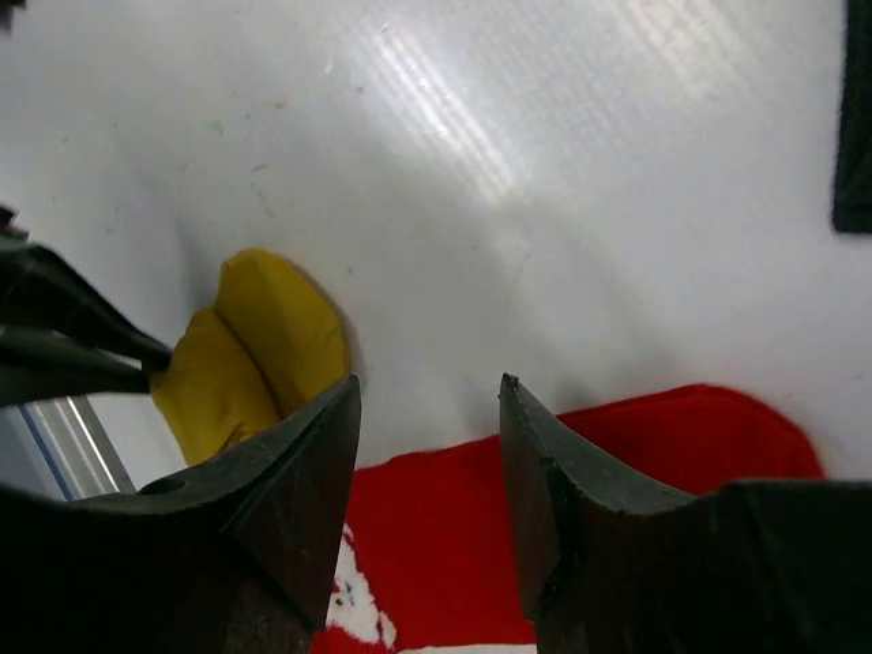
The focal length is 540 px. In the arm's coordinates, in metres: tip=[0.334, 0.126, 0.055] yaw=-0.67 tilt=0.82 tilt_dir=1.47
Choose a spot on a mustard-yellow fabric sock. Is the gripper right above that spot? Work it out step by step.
Mustard-yellow fabric sock: pixel (213, 398)
Going straight down, the gripper lands at: (496, 353)
Error right in the picture ≈ -0.107 m
Error up in the picture ≈ -0.025 m
Picture right, in the arm's axes = (cos(yaw), sin(yaw)) = (cos(-0.67), sin(-0.67)) = (0.784, -0.621)
Picture up, in the arm's axes = (-sin(yaw), cos(yaw)) = (0.621, 0.784)
Move = error right × picture right + error up × picture up = -0.107 × (0.784, -0.621) + (-0.025) × (0.621, 0.784) = (-0.099, 0.047) m
New position = tip + move = (0.334, 0.126) + (-0.099, 0.047) = (0.235, 0.173) m
Distance to move = √((-0.099)² + 0.047²) = 0.110 m
Lined up (within 0.02 m)? 0.110 ≥ 0.02, so no
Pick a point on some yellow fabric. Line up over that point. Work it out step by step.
Yellow fabric: pixel (255, 354)
Going straight down, the gripper lands at: (496, 353)
Error right in the picture ≈ -0.112 m
Error up in the picture ≈ -0.013 m
Picture right, in the arm's axes = (cos(yaw), sin(yaw)) = (cos(-0.67), sin(-0.67)) = (0.784, -0.621)
Picture up, in the arm's axes = (-sin(yaw), cos(yaw)) = (0.621, 0.784)
Move = error right × picture right + error up × picture up = -0.112 × (0.784, -0.621) + (-0.013) × (0.621, 0.784) = (-0.096, 0.059) m
New position = tip + move = (0.334, 0.126) + (-0.096, 0.059) = (0.238, 0.185) m
Distance to move = √((-0.096)² + 0.059²) = 0.113 m
Already lined up (within 0.02 m)? 0.113 ≥ 0.02, so no
